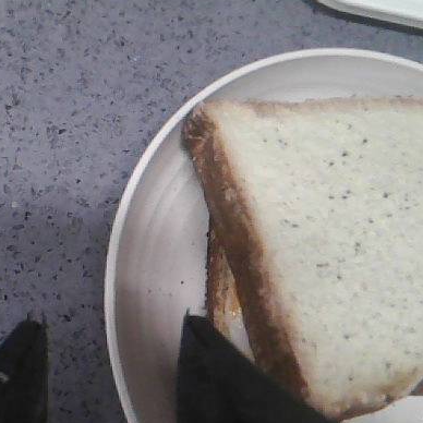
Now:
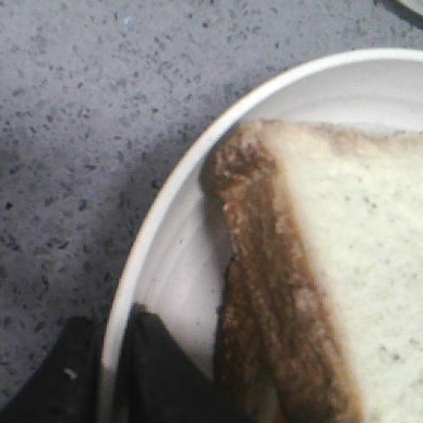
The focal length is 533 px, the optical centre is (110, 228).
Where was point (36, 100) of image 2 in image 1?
[86, 116]
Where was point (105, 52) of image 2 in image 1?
[125, 80]
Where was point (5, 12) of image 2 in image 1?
[60, 68]
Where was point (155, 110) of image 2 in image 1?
[163, 110]
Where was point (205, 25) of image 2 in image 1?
[189, 51]
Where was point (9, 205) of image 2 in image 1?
[78, 180]
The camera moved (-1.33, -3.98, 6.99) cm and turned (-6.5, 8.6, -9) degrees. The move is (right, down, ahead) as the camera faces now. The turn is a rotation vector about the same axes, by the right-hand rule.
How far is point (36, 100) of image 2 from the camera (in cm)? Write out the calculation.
In image 1: (86, 116)
Lens distortion: small
With the camera's turn undone = (86, 116) rotated by (6.5, -8.6, 9) degrees = (27, 40)
Disparity in y = 40 - 100 = -60 px
Pixels from centre = 40 - 228 = -188 px
Depth = (focal length · move down - pixels from centre · move ahead) / disparity = (533 · (-3.98) - (-188) · 6.99) / (-60) = (-2121.34 - (-1314.12)) / (-60) = -807.22 / (-60) = 13.5 cm
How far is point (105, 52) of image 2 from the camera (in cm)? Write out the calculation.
In image 1: (125, 80)
Lens distortion: small
With the camera's turn undone = (125, 80) rotated by (6.5, -8.6, 9) degrees = (73, 10)
Disparity in y = 10 - 52 = -42 px
Pixels from centre = 10 - 228 = -218 px
Depth = (focal length · move down - pixels from centre · move ahead) / disparity = (533 · (-3.98) - (-218) · 6.99) / (-42) = (-2121.34 - (-1523.82)) / (-42) = -597.52 / (-42) = 14.2 cm
